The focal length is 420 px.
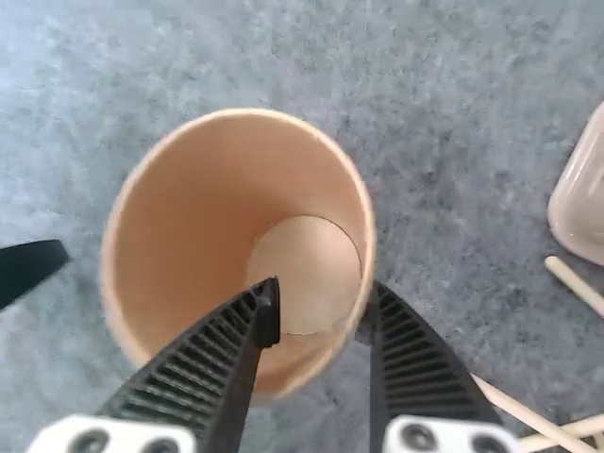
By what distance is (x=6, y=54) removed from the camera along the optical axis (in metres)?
0.233

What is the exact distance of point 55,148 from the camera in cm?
22.0

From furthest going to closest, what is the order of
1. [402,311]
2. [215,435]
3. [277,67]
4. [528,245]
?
[277,67]
[528,245]
[402,311]
[215,435]

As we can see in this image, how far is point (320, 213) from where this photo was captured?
0.189 meters

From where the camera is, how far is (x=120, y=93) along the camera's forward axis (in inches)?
8.60

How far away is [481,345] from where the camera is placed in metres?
0.178

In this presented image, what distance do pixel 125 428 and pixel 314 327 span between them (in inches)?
4.87

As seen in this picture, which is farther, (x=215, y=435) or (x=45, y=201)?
(x=45, y=201)

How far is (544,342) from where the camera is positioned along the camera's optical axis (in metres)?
0.174

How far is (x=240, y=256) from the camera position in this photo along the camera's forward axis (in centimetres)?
18.8

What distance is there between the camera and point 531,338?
17.5 centimetres

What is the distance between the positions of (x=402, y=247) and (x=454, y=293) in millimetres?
29

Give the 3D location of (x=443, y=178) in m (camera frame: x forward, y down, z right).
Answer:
(0.188, -0.021, 0.058)

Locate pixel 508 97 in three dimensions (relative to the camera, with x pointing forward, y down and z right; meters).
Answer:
(0.187, -0.057, 0.086)

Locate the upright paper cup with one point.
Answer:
(180,227)

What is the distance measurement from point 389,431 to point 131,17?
23.7cm

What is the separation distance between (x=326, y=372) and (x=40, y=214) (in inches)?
6.44

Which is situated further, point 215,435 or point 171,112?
point 171,112
